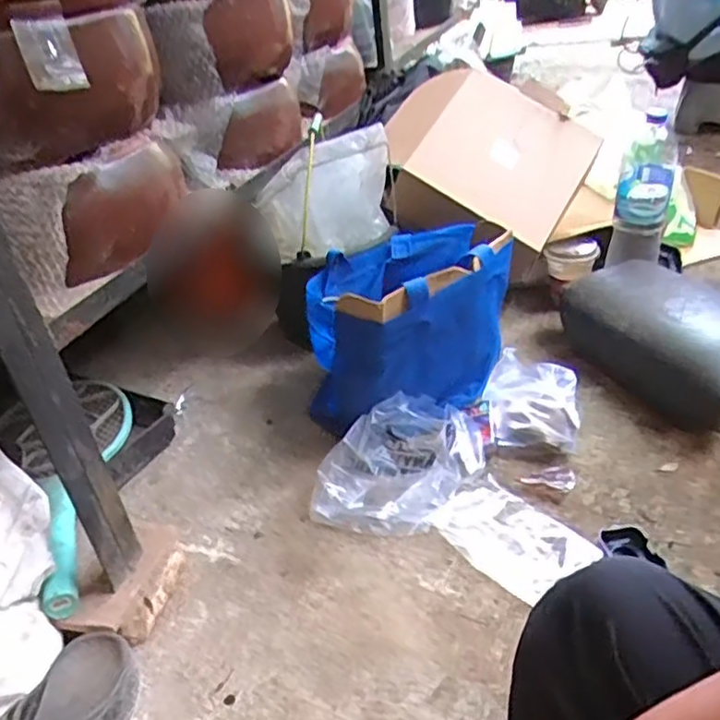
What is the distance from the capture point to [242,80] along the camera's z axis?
114.1 centimetres

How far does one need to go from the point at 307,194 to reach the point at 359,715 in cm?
73.4

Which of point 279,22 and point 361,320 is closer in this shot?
point 361,320

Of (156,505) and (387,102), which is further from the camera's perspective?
(387,102)

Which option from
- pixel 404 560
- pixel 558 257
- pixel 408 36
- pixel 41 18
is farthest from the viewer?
pixel 408 36

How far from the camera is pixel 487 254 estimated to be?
0.918 metres

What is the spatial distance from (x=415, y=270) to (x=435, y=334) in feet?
0.496

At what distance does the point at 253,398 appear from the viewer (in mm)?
1110

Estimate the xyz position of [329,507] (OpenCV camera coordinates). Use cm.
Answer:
(-4.0, 18.8, 86.9)

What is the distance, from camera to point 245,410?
3.573 ft

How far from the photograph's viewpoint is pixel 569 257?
1179mm

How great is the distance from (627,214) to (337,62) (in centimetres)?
70.5

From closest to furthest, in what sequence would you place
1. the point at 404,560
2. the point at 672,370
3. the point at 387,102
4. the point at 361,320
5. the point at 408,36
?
the point at 404,560 → the point at 361,320 → the point at 672,370 → the point at 387,102 → the point at 408,36

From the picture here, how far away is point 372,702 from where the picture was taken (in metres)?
0.658

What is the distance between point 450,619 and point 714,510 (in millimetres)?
350

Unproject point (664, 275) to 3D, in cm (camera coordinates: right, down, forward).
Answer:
(47.8, -13.3, 106.9)

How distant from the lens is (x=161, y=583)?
77.1 cm

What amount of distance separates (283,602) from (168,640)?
13.0 cm

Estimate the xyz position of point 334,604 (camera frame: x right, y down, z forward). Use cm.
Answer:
(-2.8, 27.2, 75.9)

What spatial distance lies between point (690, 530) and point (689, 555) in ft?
0.115

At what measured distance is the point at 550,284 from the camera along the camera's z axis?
3.919 feet

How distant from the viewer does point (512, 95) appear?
118.6 centimetres

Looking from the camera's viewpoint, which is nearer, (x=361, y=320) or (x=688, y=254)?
(x=361, y=320)
